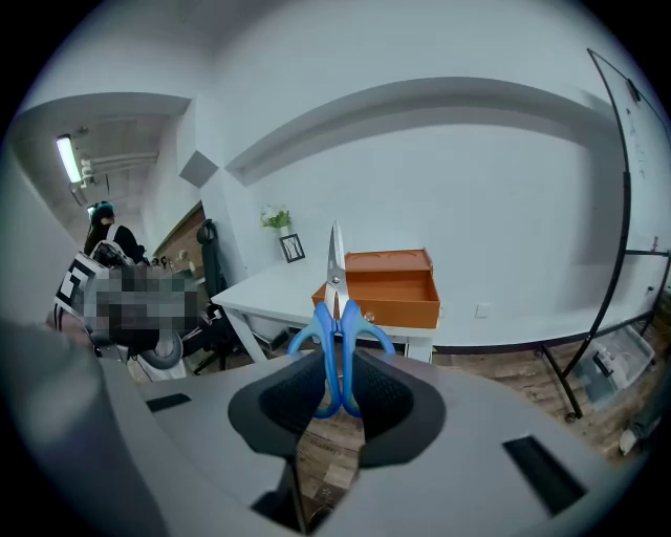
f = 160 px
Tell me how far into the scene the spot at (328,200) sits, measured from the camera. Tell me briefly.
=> The estimated depth of the spot at (328,200) from the camera is 0.660 meters.
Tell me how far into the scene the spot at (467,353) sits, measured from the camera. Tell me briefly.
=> The estimated depth of the spot at (467,353) from the camera is 0.725 meters.
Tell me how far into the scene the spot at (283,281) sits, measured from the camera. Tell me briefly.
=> The estimated depth of the spot at (283,281) from the camera is 0.474 meters.
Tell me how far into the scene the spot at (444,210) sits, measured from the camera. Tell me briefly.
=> The estimated depth of the spot at (444,210) from the camera is 0.504 meters.
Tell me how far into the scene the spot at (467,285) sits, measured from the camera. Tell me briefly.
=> The estimated depth of the spot at (467,285) from the camera is 0.574 meters.
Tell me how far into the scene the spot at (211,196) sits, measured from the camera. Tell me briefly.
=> The estimated depth of the spot at (211,196) from the camera is 0.743 meters.
